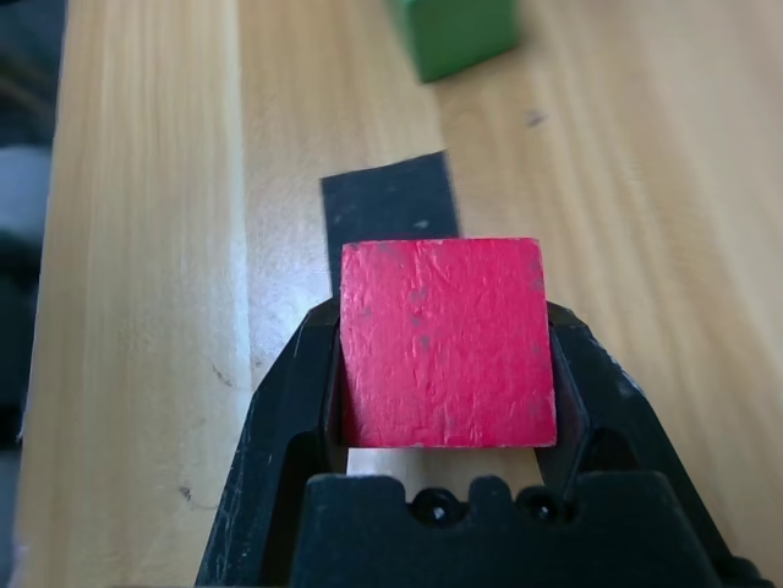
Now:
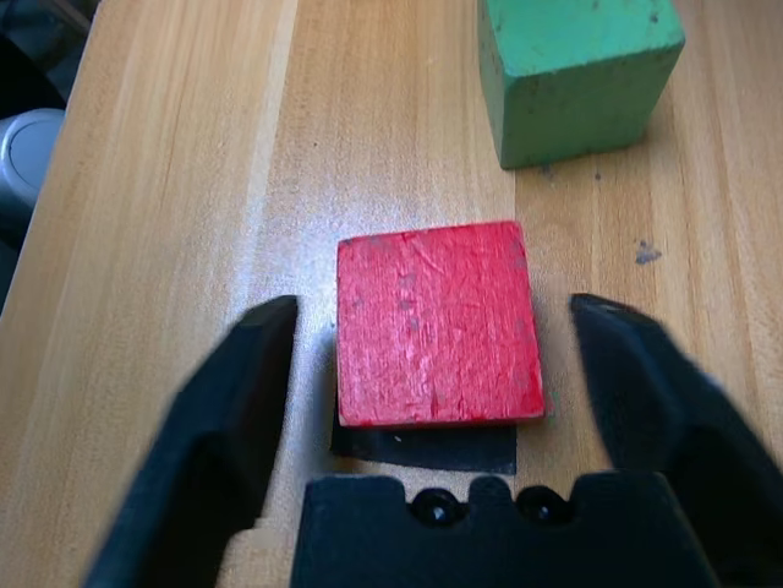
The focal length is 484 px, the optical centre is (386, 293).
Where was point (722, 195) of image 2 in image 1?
[580, 67]
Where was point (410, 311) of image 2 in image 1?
moved
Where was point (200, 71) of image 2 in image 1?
[167, 62]
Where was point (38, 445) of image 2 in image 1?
[97, 365]
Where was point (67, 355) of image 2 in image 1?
[106, 295]
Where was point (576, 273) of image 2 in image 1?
[487, 143]
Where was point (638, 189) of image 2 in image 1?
[520, 75]
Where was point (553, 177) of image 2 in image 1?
[458, 80]
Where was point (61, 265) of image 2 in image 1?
[84, 231]
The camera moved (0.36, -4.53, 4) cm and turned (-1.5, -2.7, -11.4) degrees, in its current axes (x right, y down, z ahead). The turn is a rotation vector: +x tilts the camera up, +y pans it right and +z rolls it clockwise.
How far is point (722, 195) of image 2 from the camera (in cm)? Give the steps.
Match in image 1: (580, 67)
Lens distortion: small
With the camera's turn undone = (580, 67) rotated by (1.5, 2.7, 11.4) degrees = (653, 93)
Shift in y = 93 − 195 = -102 px
Pixels from centre = 93 − 293 = -200 px
Depth = (focal length × move down − pixels from centre × move ahead) ÷ shift = (484 × (-4.53) − (-200) × 4) ÷ (-102) = (-2192.52 − (-800)) ÷ (-102) = -1392.52 ÷ (-102) = 13.7 cm
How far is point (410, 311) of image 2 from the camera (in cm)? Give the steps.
Match in image 1: it moved, so can't triangulate
Depth ≈ 10.1 cm
